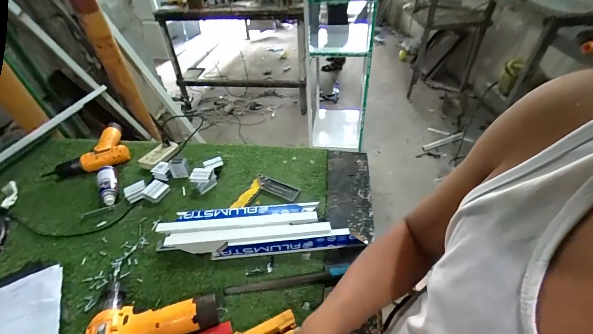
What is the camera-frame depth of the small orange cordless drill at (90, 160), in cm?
85.2
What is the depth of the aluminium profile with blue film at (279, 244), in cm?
58.9
